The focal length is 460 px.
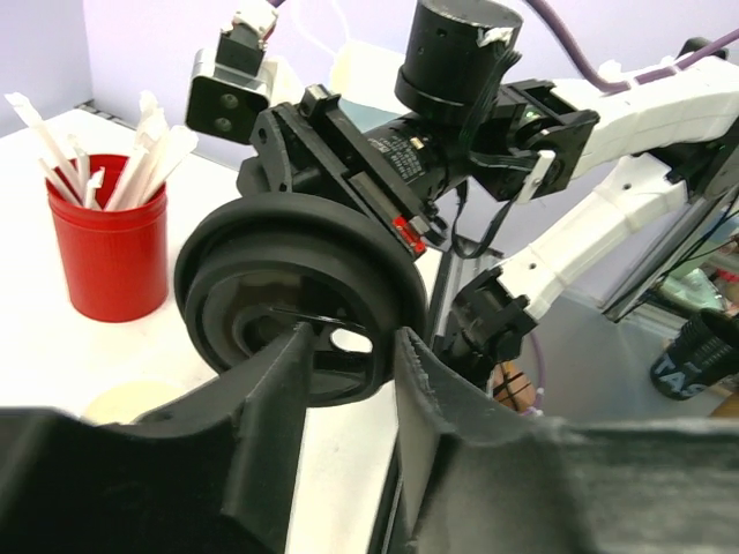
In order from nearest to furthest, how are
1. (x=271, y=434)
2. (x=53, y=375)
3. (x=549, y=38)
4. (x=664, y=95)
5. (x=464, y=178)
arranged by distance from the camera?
(x=271, y=434), (x=464, y=178), (x=664, y=95), (x=53, y=375), (x=549, y=38)

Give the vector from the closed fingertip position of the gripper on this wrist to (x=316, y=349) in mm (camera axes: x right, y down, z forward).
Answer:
(-13, 6, 9)

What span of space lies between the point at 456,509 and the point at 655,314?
0.956m

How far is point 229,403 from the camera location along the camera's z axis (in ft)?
0.268

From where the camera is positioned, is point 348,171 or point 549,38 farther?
point 549,38

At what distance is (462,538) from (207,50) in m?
0.261

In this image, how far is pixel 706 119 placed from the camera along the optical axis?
0.362 meters

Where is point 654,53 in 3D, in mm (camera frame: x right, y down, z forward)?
(391, -312, 611)

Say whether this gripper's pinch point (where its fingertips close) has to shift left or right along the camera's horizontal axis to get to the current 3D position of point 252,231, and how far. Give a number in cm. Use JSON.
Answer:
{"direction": "left", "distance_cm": 3.1}

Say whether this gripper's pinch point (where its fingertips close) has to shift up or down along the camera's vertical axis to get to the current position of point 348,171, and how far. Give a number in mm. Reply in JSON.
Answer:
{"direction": "up", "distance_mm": 71}

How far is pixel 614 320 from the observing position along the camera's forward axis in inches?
31.42

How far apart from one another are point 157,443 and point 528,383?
0.629m

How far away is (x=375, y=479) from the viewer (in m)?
0.459

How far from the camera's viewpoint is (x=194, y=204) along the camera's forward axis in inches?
27.49

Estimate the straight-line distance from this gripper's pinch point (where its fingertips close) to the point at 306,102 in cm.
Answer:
12.8

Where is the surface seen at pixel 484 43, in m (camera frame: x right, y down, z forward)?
(0.058, -0.118, 0.222)

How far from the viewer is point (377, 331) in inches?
5.62

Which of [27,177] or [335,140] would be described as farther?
[27,177]

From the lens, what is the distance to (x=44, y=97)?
76.6 centimetres

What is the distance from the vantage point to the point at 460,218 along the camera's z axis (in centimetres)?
81.3

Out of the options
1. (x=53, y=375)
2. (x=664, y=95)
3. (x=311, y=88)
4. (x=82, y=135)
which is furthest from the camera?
(x=82, y=135)

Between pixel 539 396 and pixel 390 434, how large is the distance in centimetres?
22.5

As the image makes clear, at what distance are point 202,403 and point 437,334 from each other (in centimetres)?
57.6

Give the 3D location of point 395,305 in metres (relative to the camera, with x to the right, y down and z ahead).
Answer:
(0.009, 0.007, 0.147)

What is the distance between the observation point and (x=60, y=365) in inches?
17.83

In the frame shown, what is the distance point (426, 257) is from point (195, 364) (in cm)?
42.1

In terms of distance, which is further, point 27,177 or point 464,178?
point 27,177
